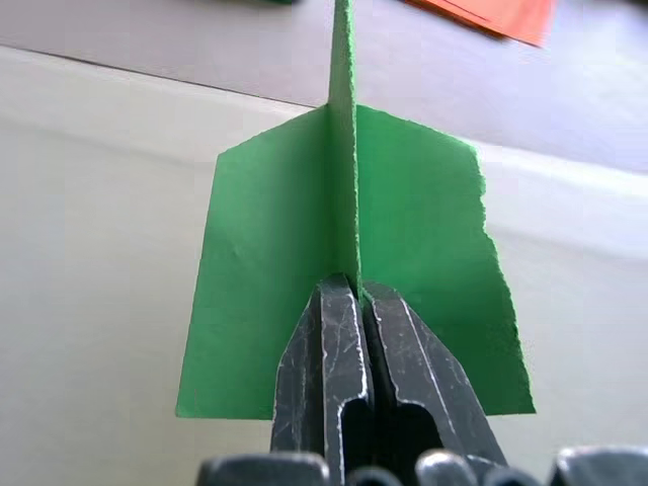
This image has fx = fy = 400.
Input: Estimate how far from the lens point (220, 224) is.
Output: about 11.9 cm
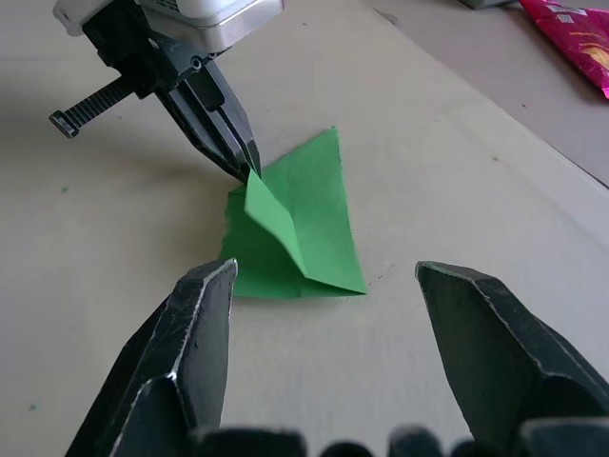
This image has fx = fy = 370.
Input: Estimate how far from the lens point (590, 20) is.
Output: about 39.5 cm
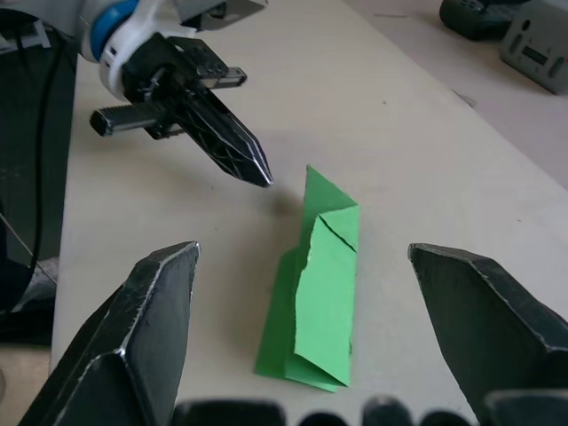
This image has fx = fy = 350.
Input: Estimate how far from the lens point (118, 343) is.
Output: about 5.8 cm
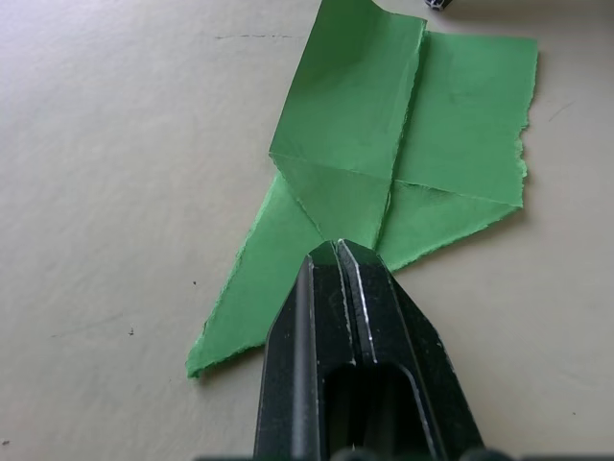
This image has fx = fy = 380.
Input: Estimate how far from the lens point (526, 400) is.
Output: about 8.4 cm
